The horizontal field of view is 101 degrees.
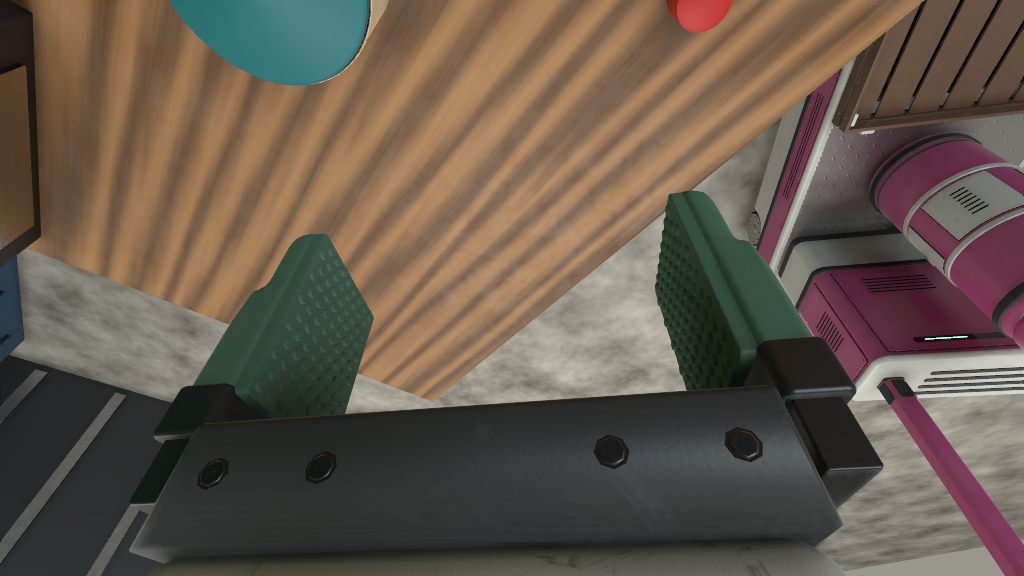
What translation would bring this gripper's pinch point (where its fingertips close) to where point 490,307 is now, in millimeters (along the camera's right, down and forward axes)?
(-33, 41, 594)

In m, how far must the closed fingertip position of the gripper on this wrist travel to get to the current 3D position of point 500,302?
0.586

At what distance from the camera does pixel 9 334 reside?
1960mm

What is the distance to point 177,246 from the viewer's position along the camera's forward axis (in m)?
0.644

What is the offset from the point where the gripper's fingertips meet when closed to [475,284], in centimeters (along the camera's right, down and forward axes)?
(-5.5, 0.2, 55.6)

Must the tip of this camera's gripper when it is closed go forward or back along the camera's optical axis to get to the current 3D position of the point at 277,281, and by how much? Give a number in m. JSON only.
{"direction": "back", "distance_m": 0.022}

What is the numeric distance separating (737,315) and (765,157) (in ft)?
5.057

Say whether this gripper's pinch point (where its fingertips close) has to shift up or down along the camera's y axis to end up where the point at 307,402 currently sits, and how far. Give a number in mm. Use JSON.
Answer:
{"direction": "down", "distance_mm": 36}

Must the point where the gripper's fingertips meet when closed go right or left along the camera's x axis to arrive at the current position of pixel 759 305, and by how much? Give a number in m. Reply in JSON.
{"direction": "right", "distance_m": 0.051}

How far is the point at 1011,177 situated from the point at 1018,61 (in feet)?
0.870

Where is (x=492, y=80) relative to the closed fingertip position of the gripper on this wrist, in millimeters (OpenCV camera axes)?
(-18, -219, 337)

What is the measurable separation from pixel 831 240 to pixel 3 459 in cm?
350.1

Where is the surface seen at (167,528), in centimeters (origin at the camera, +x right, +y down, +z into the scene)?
(-4.9, 3.5, 6.1)

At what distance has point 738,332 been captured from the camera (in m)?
0.079

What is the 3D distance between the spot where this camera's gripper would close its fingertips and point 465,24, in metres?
0.397

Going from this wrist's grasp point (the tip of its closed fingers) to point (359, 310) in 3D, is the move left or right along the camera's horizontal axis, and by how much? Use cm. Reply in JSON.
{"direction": "left", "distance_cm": 4.5}

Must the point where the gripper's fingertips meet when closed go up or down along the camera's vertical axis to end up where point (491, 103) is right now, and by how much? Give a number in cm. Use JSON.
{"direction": "up", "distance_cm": 20.2}

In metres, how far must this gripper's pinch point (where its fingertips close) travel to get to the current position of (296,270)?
0.056

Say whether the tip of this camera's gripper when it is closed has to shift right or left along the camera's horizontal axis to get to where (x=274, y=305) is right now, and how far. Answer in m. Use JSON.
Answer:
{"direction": "left", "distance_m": 0.053}

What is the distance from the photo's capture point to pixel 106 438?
2251 millimetres
